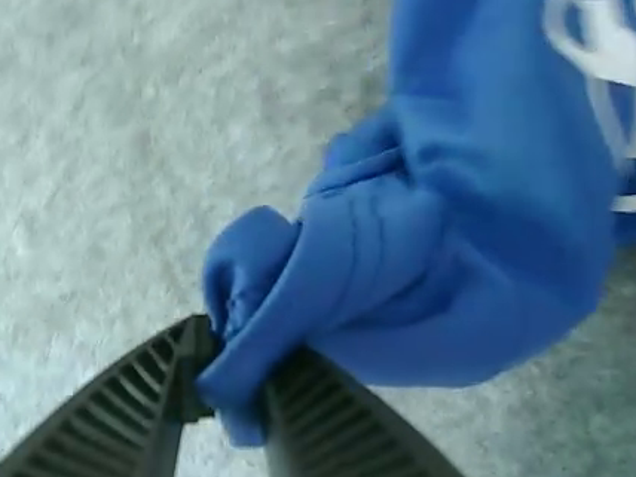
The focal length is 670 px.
more distant of the point at <146, 158> / the point at <501, 443> - the point at <146, 158>
the point at <217, 30> distance from lens - 287 mm
distance from camera to the point at <262, 459> - 274 mm
the point at <208, 185> camera range - 286 mm
d(the point at <26, 272>, the point at <208, 185>) - 105 mm
range to the point at <86, 60> - 308 mm
viewer distance to the point at <26, 272> - 313 mm
